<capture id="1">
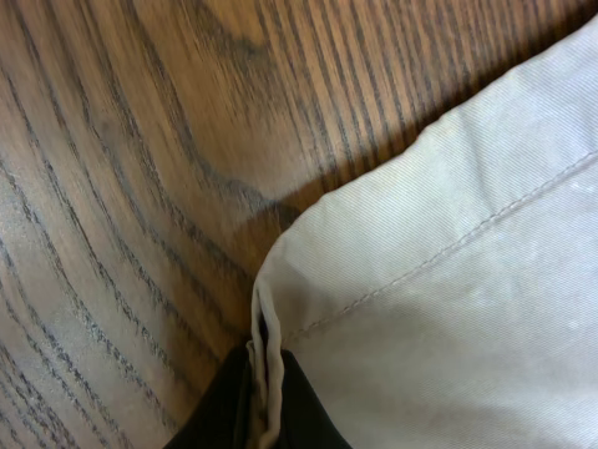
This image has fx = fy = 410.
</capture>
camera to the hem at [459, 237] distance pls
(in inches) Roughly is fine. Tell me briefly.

Maybe 4 inches.

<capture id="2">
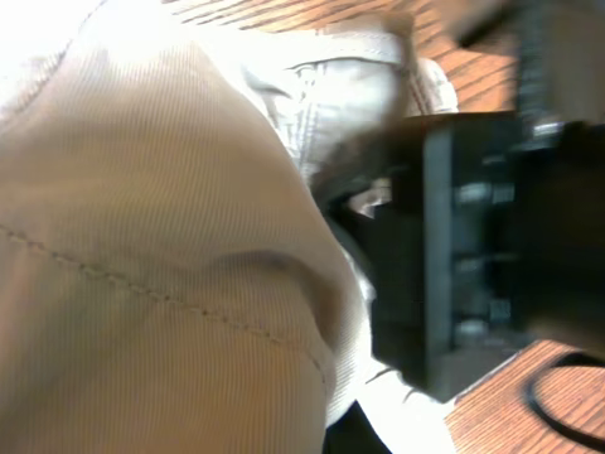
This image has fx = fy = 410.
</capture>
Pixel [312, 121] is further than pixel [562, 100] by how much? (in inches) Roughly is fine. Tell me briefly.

Looks like 4 inches.

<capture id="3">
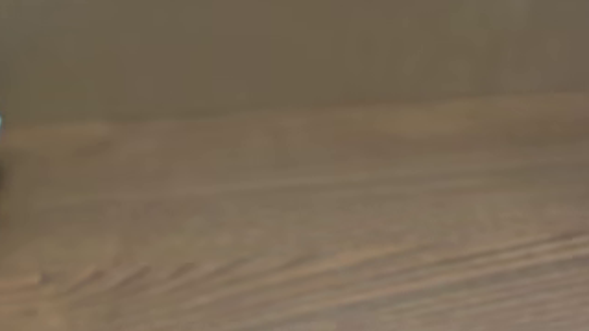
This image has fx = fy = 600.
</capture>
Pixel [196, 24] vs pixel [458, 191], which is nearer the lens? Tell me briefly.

Pixel [458, 191], by the look of it.

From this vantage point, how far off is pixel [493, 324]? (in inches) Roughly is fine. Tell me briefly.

Around 14 inches.

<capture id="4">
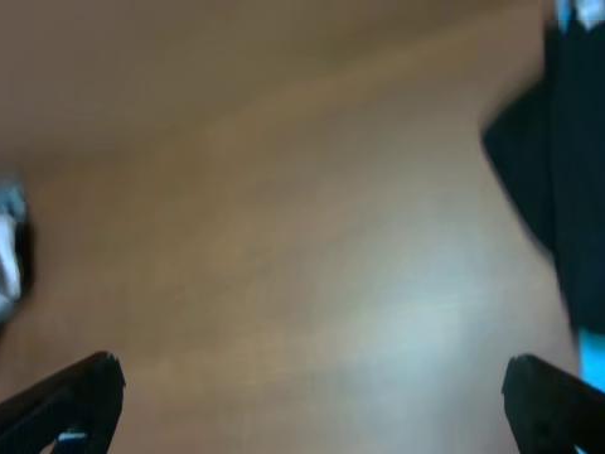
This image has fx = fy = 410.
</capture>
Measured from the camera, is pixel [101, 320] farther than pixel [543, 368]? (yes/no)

yes

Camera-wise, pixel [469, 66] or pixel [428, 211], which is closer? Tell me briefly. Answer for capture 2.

Pixel [428, 211], I think.

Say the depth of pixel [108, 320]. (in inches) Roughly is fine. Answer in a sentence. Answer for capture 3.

The depth is 14 inches.

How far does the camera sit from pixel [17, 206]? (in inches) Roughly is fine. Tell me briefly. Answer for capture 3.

Depth: 18 inches.

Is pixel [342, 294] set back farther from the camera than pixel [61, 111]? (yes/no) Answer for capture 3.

no

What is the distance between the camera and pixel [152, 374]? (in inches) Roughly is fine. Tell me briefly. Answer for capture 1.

Maybe 4 inches.

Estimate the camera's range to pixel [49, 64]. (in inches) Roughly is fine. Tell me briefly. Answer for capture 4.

22 inches.

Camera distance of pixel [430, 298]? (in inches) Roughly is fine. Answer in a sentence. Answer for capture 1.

I'd say 4 inches.

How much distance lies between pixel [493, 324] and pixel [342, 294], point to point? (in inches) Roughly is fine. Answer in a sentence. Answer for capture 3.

That's roughly 3 inches.

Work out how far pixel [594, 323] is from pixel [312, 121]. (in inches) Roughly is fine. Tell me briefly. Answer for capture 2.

Close to 6 inches.

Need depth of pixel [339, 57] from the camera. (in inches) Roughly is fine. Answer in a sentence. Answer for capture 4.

Pixel [339, 57] sits about 23 inches away.

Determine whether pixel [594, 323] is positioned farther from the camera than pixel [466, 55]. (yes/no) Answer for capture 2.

no

